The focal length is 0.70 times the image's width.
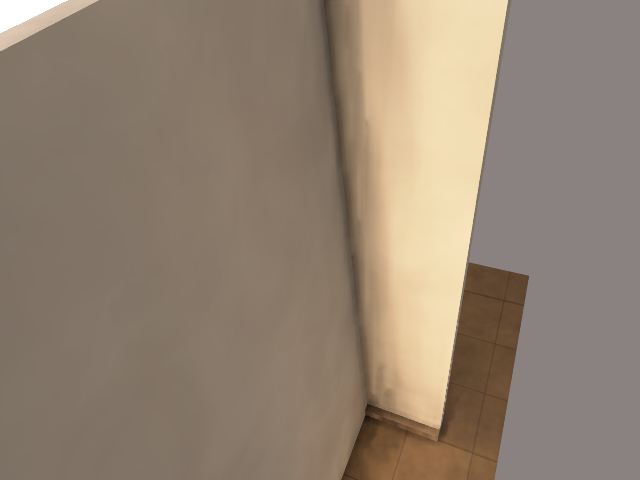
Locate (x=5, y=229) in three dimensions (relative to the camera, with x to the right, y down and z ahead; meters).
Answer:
(-0.341, -0.011, 0.493)

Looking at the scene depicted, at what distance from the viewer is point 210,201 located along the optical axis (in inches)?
32.17

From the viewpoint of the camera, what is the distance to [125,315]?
0.685 m

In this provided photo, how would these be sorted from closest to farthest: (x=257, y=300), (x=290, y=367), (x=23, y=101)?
(x=23, y=101) → (x=257, y=300) → (x=290, y=367)

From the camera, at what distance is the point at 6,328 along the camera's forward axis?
0.518m

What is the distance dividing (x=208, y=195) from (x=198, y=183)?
0.038 m

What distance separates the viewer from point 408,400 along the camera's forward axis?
228.4 centimetres

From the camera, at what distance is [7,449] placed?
55.2cm

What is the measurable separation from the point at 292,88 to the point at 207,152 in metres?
0.317

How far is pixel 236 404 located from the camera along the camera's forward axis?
107.9 cm

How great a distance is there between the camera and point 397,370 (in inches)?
83.33

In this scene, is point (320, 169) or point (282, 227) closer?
point (282, 227)

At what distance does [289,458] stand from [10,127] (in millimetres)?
1356

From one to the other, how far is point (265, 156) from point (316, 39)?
324 mm

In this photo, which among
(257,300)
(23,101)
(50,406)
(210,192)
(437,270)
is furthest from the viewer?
(437,270)

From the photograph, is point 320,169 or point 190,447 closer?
point 190,447

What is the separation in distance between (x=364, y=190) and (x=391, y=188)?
9.1cm

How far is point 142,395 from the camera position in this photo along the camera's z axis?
76.0 centimetres

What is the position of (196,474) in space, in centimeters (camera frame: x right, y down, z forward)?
(-26.5, 50.4, 97.8)

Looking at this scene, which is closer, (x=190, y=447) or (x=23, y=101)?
(x=23, y=101)

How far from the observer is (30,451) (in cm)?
58.2

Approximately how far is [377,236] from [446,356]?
0.676 m

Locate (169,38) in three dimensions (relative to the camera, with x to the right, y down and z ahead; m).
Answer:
(-0.214, -0.287, 0.648)
